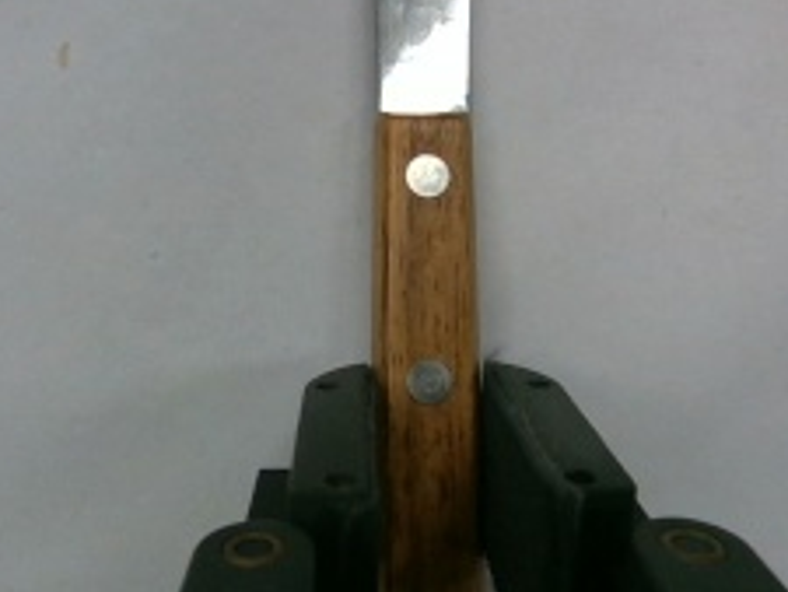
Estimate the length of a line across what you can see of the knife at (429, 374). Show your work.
True span ≈ 1.2 cm
Opposite edges: (379, 374), (478, 374)
Span in the image = 478 − 379 = 99 px
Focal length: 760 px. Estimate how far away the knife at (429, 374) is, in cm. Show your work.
Distance from the camera = focal length × true span / span in the image = 760 × 1.2 / 99 = 9.2 cm
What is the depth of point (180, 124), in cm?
11.1
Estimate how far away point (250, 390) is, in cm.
11.1
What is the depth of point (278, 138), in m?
0.11
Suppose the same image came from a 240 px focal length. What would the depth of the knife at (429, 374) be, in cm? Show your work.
Distance from the camera = focal length × true span / span in the image = 240 × 1.2 / 99 = 2.9 cm
